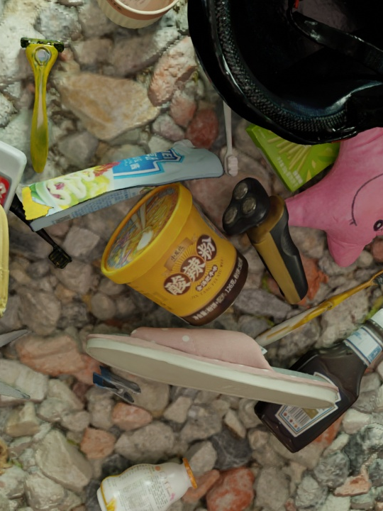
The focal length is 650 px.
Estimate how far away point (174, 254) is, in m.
0.611
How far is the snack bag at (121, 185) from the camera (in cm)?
64.2
